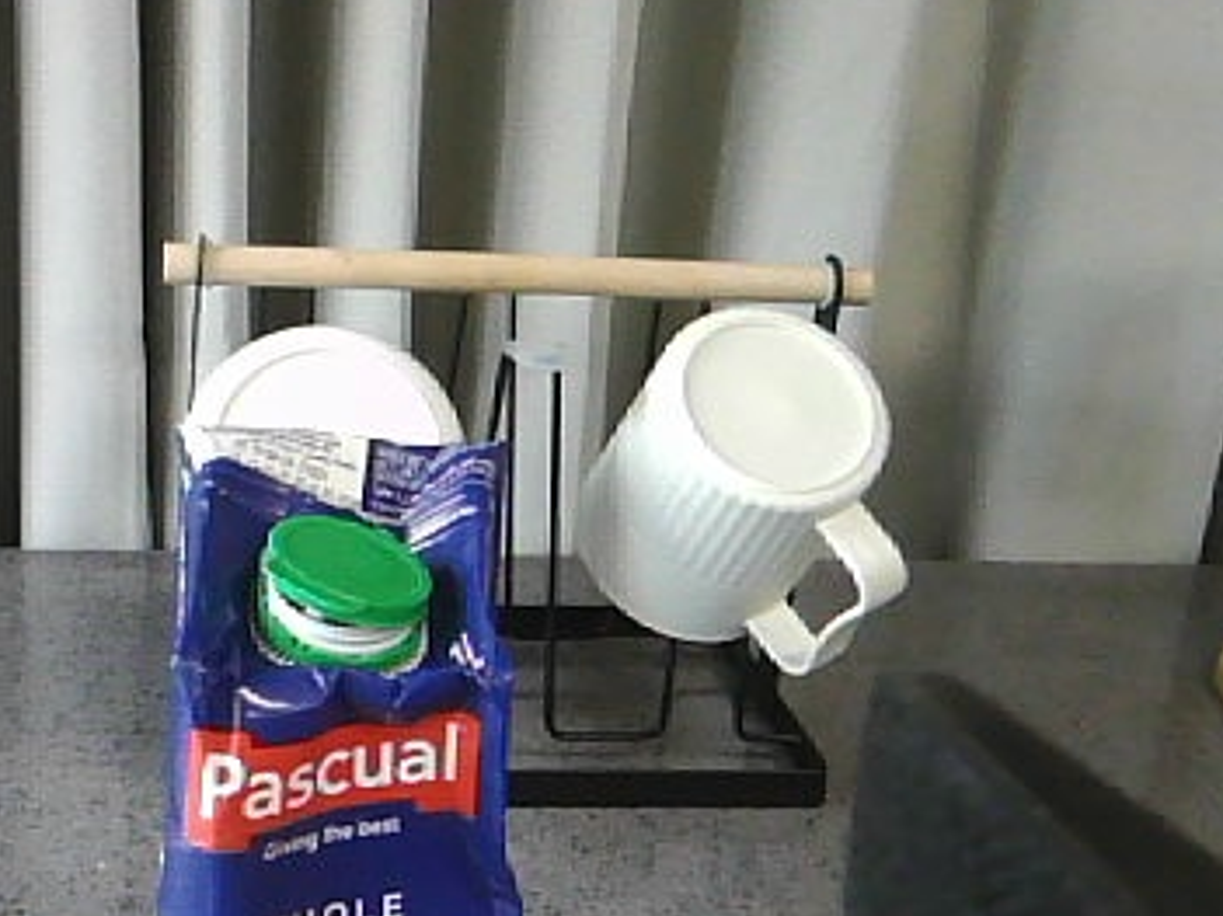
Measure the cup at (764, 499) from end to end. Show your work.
Real span ≈ 11.2 cm
Edge pixels: (682, 635), (852, 355)
Span in the image = sqrt((852 - 682)^2 + (635 - 355)^2) = 328 px
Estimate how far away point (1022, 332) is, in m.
0.801
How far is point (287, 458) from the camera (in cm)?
32.9
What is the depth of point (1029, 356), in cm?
80.1
